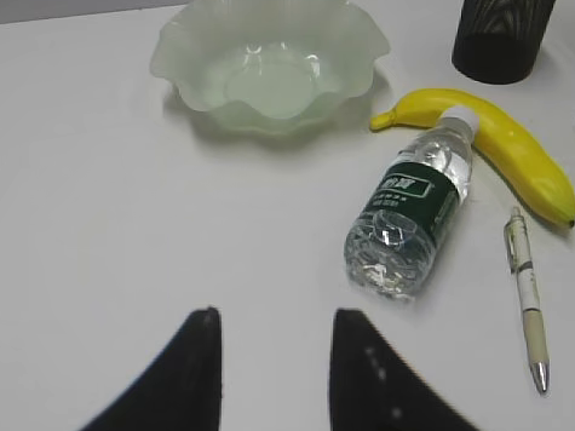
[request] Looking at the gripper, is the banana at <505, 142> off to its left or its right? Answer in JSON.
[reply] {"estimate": "right"}
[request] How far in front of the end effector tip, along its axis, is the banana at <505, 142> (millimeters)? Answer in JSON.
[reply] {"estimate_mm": 356}
